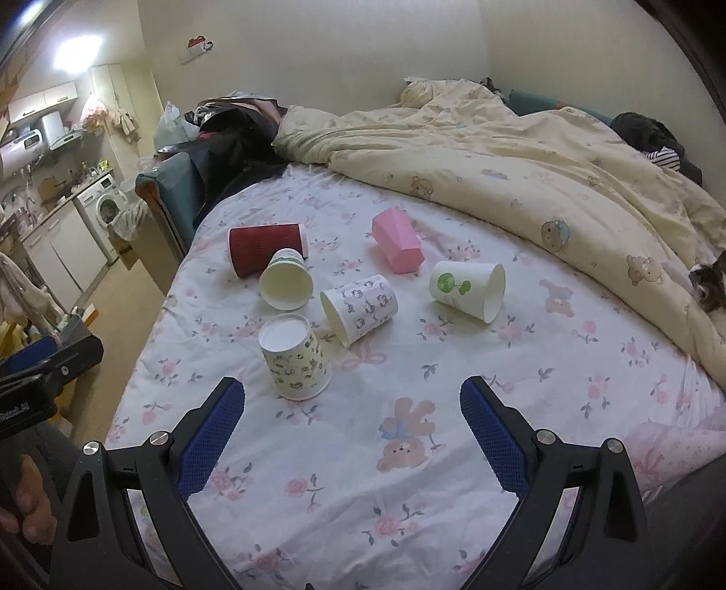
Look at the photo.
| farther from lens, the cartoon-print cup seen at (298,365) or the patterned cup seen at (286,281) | patterned cup |
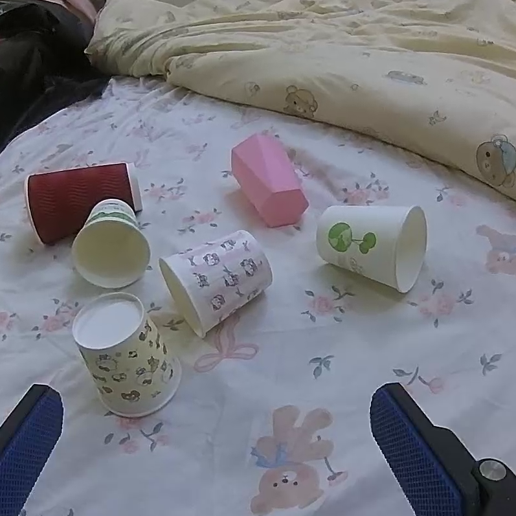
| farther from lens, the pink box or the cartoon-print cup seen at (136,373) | pink box |
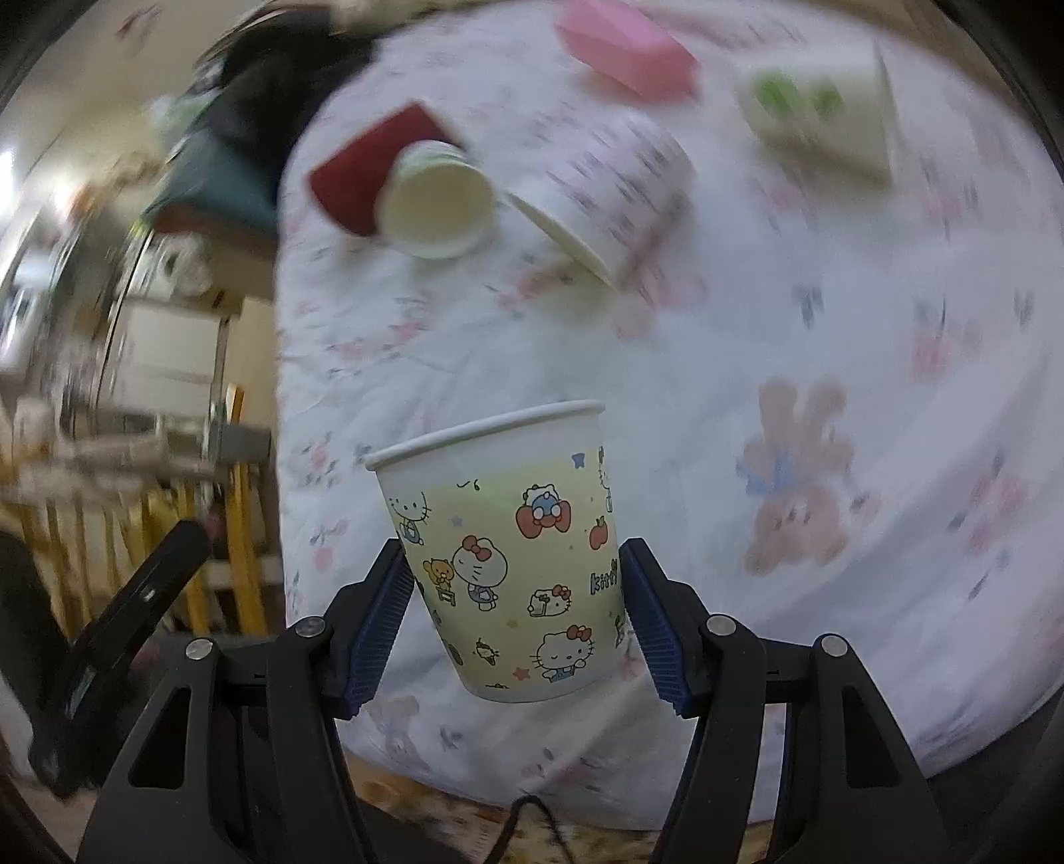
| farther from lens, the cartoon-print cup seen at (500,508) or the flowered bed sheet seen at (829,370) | flowered bed sheet |
